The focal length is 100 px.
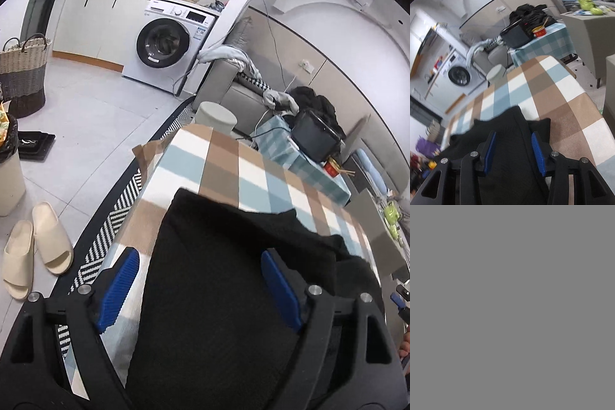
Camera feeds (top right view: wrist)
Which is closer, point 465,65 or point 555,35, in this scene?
point 555,35

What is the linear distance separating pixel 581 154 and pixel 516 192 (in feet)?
0.410

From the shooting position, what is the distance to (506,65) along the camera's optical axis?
1690mm

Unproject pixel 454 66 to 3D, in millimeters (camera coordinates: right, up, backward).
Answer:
(-1178, 754, -1792)

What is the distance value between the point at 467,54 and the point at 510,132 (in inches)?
70.77

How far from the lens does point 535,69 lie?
1.053ft

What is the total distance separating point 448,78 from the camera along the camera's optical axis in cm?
215.5

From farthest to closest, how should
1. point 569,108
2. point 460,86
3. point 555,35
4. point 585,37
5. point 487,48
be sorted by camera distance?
1. point 460,86
2. point 487,48
3. point 555,35
4. point 585,37
5. point 569,108

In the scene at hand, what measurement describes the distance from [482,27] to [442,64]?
1.278 metres

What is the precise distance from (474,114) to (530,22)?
111.9 cm

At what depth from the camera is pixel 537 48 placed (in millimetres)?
795

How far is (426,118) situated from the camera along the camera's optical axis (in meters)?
2.471

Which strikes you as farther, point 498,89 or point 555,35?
point 555,35

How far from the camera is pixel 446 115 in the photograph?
3.074 meters

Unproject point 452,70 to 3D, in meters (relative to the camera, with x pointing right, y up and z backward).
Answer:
(-1.292, 0.712, -1.916)

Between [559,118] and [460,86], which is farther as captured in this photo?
[460,86]

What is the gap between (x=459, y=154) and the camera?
27.9 centimetres

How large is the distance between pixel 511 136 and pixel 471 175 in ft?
0.530

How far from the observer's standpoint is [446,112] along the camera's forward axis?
9.994ft

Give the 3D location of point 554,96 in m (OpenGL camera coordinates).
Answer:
(0.093, 0.015, -0.216)

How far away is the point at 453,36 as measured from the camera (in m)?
1.493

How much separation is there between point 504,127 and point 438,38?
3.424 meters

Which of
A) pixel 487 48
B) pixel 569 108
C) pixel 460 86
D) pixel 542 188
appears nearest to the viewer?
pixel 542 188
